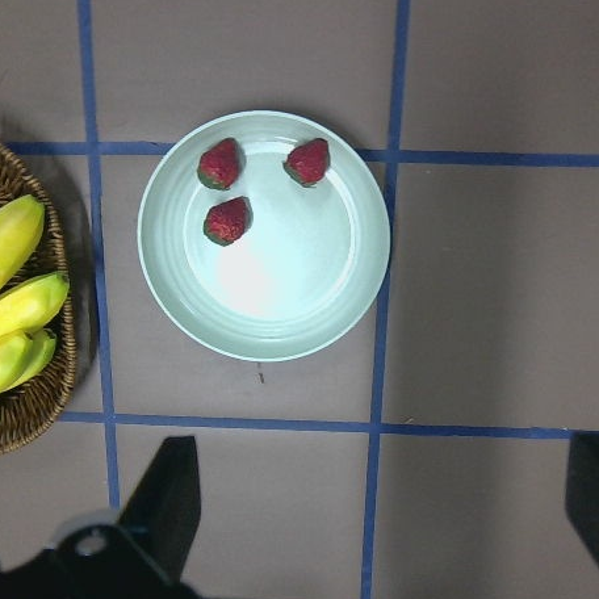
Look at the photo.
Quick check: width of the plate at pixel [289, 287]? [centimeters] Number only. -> 20
